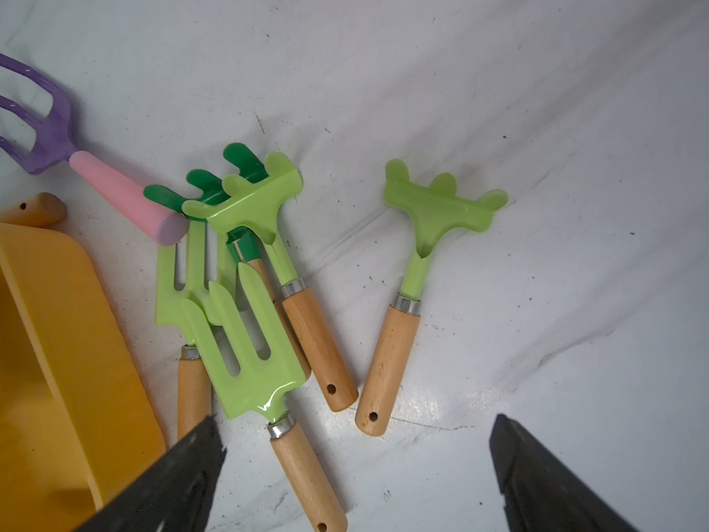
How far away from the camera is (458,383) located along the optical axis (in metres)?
0.205

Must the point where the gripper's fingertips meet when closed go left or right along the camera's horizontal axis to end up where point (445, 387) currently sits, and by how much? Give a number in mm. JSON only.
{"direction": "right", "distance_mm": 61}

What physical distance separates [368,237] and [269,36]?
15.6 cm

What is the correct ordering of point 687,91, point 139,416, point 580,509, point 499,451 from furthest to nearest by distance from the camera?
point 139,416
point 687,91
point 499,451
point 580,509

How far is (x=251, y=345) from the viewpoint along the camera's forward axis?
21.2 centimetres

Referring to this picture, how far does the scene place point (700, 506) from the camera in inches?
7.12

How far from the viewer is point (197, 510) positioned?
0.265 ft

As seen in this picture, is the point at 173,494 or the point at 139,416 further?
the point at 139,416

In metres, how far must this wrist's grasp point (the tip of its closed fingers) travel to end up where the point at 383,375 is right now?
0.099

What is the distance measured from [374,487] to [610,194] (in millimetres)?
246

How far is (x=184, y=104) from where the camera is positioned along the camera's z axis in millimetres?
233

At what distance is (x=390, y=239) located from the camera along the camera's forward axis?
209 millimetres

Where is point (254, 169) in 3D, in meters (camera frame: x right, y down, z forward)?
(-0.069, -0.063, 0.209)

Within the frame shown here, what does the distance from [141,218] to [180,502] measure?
0.198 meters

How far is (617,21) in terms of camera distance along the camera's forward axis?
7.09 inches

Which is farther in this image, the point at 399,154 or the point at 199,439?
the point at 399,154

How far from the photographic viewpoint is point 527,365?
7.72 inches

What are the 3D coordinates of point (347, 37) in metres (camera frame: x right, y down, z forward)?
(-0.005, -0.149, 0.209)

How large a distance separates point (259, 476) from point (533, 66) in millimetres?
335

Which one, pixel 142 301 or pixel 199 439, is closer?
pixel 199 439

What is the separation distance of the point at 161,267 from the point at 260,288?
0.305 feet

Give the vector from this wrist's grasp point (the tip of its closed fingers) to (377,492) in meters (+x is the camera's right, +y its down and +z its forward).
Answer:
(0.015, 0.105, 0.123)

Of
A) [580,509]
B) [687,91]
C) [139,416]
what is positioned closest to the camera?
[580,509]

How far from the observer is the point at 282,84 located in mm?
219

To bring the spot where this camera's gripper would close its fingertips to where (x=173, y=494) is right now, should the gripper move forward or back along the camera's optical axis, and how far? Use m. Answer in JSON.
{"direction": "back", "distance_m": 0.026}

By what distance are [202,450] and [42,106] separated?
13.20 inches

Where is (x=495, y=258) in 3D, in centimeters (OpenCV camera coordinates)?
(9.4, -0.5, 19.7)
